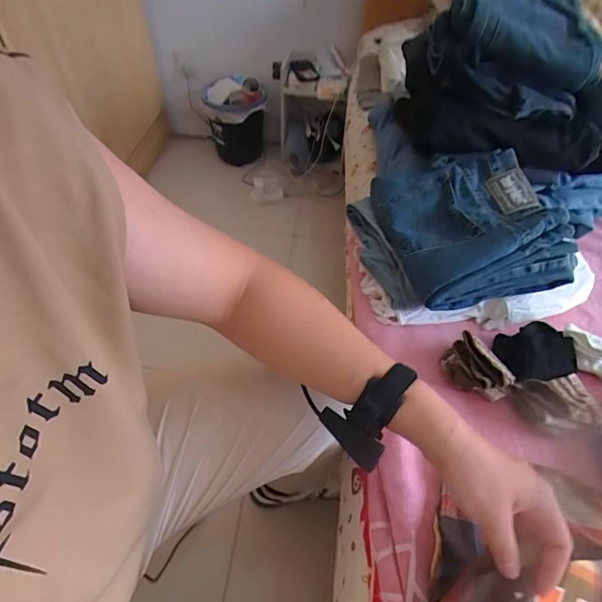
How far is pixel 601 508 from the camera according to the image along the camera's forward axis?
0.460 m

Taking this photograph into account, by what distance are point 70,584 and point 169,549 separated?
49.2 centimetres

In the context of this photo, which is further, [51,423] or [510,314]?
[510,314]

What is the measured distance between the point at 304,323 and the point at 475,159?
1.672 ft

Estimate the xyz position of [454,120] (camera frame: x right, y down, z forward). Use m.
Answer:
(0.275, -0.323, 0.732)

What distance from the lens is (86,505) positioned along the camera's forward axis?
308 millimetres

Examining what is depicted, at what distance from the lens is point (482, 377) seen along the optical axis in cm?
52.3

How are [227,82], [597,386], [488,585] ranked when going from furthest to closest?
[227,82] > [597,386] > [488,585]

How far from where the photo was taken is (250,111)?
4.802ft

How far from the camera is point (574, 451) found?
1.634 ft

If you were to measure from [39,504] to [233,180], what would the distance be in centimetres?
153.0

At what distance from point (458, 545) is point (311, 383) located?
0.760ft

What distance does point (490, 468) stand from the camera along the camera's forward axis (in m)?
0.349

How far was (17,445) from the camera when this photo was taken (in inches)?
9.49

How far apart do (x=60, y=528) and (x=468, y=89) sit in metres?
0.763

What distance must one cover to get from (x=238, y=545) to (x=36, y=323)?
0.823m

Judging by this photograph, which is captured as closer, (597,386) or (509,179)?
(597,386)

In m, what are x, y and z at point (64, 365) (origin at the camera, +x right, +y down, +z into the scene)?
(-0.147, 0.040, 0.253)

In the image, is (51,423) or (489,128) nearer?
(51,423)

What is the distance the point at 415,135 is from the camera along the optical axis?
0.837 metres

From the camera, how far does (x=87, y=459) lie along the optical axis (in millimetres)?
300

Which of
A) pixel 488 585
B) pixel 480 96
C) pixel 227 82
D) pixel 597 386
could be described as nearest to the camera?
pixel 488 585

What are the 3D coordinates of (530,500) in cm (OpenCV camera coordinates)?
(19.7, 17.1, 34.9)
